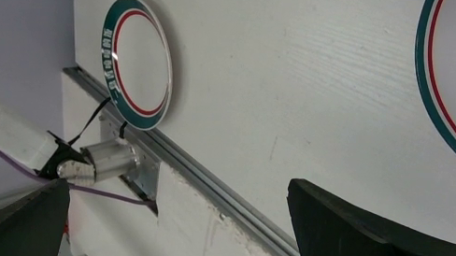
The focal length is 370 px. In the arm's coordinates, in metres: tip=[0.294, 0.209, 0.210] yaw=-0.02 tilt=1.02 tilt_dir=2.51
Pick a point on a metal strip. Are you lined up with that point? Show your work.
Metal strip: at (225, 198)
Where the gripper would land if it went straight down: (411, 101)
Gap right in the image ≈ -0.197 m
Gap up in the image ≈ -0.171 m
Image right, in the arm's axes = (cos(yaw), sin(yaw)) = (cos(-0.02), sin(-0.02)) = (1.000, -0.020)
Image up, in the arm's axes = (-sin(yaw), cos(yaw)) = (0.020, 1.000)
Move = gap right × image right + gap up × image up = -0.197 × (1.000, -0.020) + (-0.171) × (0.020, 1.000) = (-0.200, -0.167) m
Goal = tip + move = (0.294, 0.209) + (-0.200, -0.167) = (0.094, 0.042) m
Distance to move = √((-0.200)² + (-0.167)²) = 0.261 m
Lined up (within 0.02 m)? 0.261 ≥ 0.02, so no
